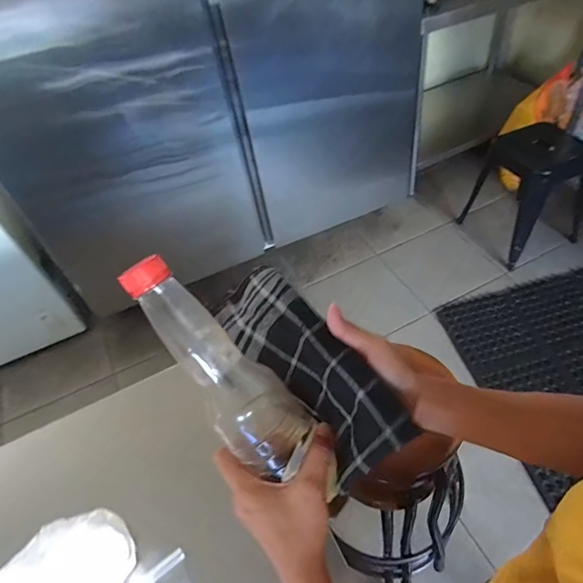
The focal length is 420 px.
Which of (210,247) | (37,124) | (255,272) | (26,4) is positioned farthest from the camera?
(210,247)

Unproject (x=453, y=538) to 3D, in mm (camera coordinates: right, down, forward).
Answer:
(437, 664, 1107)

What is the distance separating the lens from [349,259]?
1877 mm

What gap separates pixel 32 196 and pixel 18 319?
0.52 m

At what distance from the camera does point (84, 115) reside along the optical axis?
135.3 cm

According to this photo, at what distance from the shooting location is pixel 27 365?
1729 mm

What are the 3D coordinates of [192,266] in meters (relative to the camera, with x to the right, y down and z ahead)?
(-0.401, -0.102, 1.804)

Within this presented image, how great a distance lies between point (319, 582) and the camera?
316 mm

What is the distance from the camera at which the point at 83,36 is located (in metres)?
1.21

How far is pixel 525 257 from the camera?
1.66m

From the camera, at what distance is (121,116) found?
139.7 centimetres

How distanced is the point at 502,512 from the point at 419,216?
1.27 m

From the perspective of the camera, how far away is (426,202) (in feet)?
6.84

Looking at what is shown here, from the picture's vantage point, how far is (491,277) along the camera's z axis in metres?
1.69

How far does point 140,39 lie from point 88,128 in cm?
31.8

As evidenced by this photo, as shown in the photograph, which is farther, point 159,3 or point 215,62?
point 215,62

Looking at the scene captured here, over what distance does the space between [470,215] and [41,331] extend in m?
1.83

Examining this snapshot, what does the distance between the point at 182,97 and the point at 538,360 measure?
1475 mm

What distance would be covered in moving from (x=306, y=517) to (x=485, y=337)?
136.4 cm

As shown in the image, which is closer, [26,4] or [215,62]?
[26,4]

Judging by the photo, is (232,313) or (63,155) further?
(63,155)

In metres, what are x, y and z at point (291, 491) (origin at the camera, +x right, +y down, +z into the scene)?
(0.001, 0.154, 0.330)

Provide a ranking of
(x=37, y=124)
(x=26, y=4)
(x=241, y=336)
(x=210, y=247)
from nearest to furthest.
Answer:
1. (x=241, y=336)
2. (x=26, y=4)
3. (x=37, y=124)
4. (x=210, y=247)
